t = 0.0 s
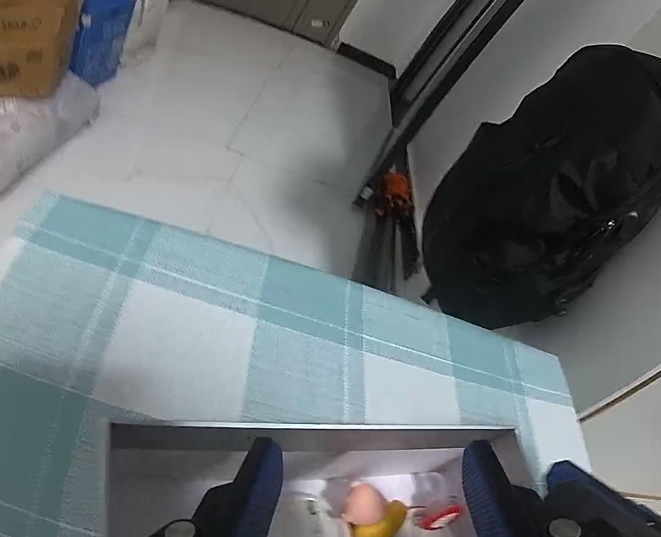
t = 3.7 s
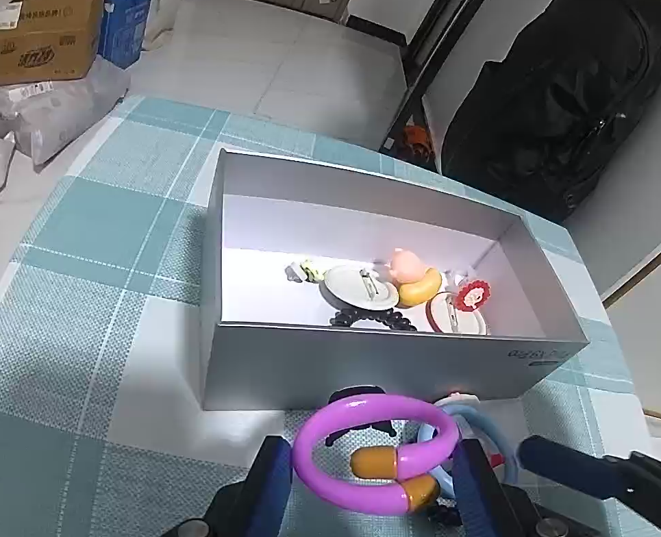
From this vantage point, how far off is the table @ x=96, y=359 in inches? 6.2
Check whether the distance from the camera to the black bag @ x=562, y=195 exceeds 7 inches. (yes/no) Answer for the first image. yes
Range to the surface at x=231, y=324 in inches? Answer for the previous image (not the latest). 9.0
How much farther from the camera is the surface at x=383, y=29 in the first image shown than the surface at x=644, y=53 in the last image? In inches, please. 66.6
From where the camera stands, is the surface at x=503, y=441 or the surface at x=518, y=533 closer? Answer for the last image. surface at x=518, y=533
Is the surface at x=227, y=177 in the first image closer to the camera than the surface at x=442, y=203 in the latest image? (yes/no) no
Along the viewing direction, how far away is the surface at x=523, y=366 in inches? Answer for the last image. 7.3
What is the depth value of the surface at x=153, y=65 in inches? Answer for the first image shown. 49.3
